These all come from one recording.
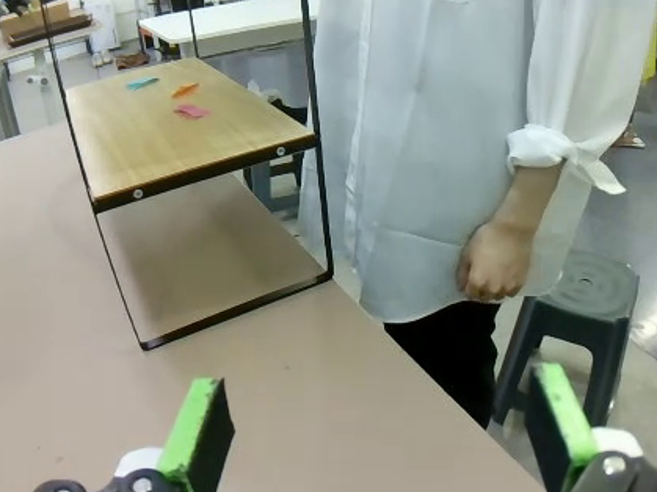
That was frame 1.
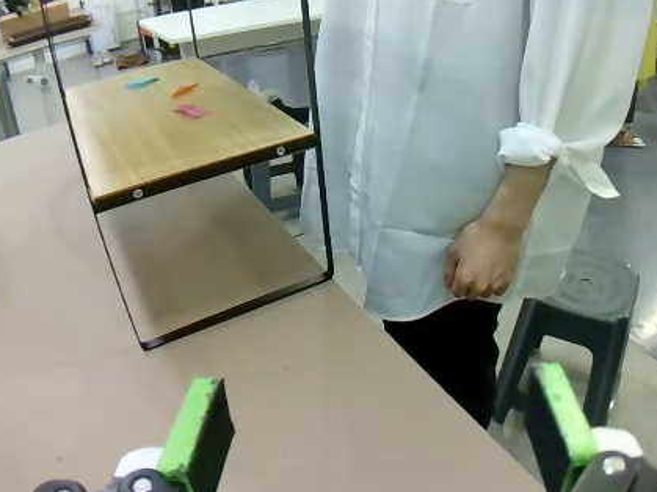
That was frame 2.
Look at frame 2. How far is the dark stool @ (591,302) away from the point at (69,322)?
A straight line from the dark stool @ (591,302) to the point at (69,322) would be 41.1 inches long.
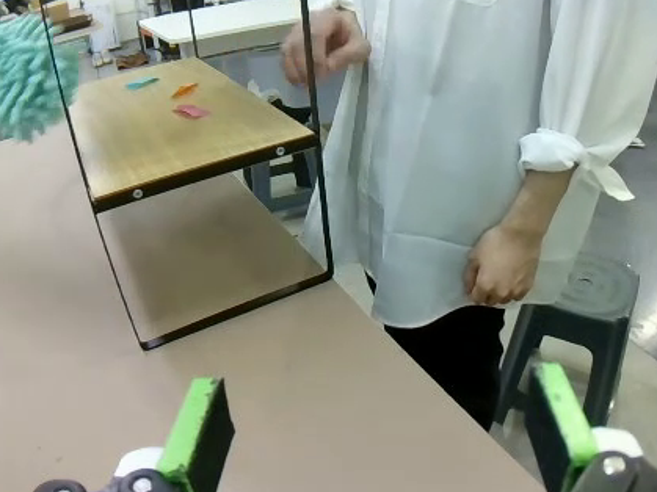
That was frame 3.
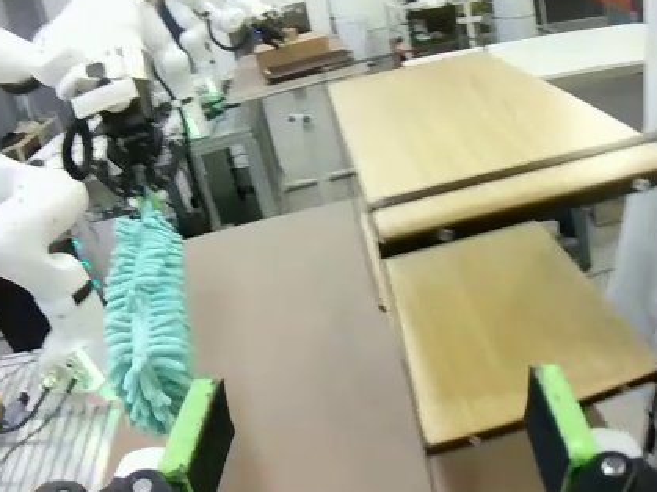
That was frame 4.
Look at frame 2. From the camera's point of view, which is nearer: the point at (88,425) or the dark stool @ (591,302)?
The point at (88,425) and the dark stool @ (591,302) differ in depth, and the closer of them is the point at (88,425).
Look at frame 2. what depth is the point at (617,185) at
Looking through the camera, the point at (617,185) is about 91.2 inches away.
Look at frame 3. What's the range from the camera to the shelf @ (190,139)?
Measured from the camera, the shelf @ (190,139) is 20.2 inches away.
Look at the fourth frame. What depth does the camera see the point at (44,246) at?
The camera is separated from the point at (44,246) by 35.2 inches.
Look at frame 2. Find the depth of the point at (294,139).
From where the picture was taken, the point at (294,139) is about 19.4 inches away.
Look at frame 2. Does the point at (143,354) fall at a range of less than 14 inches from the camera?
No
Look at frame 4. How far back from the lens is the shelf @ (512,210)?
The scene depth at the shelf @ (512,210) is 12.2 inches.
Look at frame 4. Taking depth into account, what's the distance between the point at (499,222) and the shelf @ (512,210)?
The segment joining the point at (499,222) and the shelf @ (512,210) has a length of 0.4 inches.
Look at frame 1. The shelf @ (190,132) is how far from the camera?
Relative to the camera, the shelf @ (190,132) sits at a depth of 20.8 inches.
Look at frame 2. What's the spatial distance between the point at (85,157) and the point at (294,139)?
The Euclidean distance from the point at (85,157) to the point at (294,139) measures 7.9 inches.
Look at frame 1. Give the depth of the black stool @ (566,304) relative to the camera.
Relative to the camera, the black stool @ (566,304) sits at a depth of 45.6 inches.
